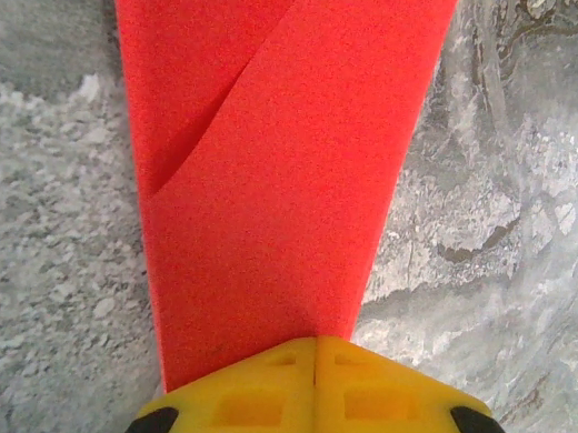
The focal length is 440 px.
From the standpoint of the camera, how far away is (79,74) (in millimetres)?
60

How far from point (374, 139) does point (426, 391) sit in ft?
0.150

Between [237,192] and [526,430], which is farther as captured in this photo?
[526,430]

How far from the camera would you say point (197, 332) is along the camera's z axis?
75 millimetres

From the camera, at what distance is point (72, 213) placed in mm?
64

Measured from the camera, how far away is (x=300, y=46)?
0.071 metres

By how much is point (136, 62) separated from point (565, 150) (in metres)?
0.141

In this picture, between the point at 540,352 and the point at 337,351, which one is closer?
the point at 337,351

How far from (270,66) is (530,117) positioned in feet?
0.311

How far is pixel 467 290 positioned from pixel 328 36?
3.41 inches

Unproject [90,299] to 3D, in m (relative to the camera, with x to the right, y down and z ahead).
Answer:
(-0.030, 0.013, 0.068)

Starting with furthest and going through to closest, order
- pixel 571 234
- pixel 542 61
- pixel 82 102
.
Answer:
pixel 571 234 → pixel 542 61 → pixel 82 102

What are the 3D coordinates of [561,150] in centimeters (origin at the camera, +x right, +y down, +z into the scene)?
(9.2, -2.2, 14.2)

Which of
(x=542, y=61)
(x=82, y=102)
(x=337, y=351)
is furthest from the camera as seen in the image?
(x=542, y=61)

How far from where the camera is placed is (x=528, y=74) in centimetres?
12.2

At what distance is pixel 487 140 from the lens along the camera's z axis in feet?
0.382

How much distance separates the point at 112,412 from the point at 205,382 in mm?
16

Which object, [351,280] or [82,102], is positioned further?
[351,280]

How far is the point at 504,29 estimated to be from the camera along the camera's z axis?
11.1 centimetres

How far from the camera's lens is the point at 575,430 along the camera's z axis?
0.658ft

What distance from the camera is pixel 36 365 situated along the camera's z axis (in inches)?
2.57

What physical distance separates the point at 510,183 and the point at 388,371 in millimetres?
81

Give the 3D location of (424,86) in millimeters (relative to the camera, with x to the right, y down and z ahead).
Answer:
(29, -28, 92)
